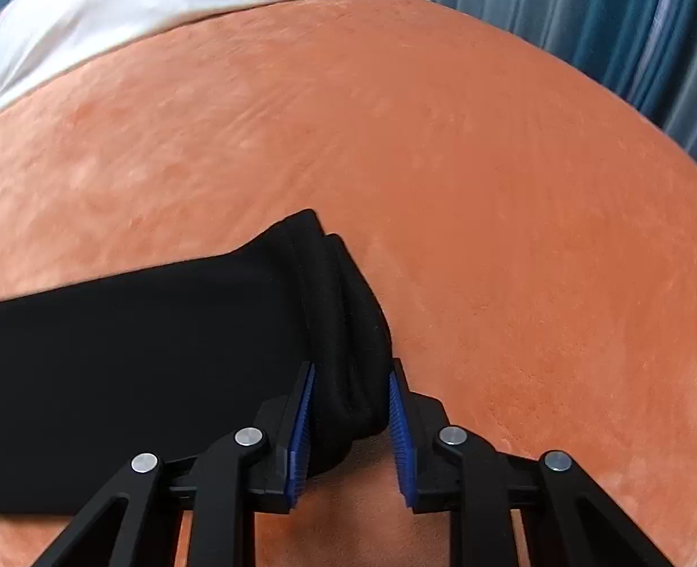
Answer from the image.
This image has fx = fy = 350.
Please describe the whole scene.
A black gripper with blue pads is positioned around the end of a piece of black fabric. The fabric lies on a large orange surface that looks soft. Some white cloth shows in the top left corner, and blue folded material hangs in the top right.
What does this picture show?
It shows a two-fingered gripper at the folded end of a black cloth item lying on a soft-looking orange surface.
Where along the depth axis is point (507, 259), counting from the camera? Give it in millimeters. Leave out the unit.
197
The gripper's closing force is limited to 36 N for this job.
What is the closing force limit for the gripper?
The closing force limit is 36 N.
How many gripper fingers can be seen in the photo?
There are two gripper fingers in the photo.
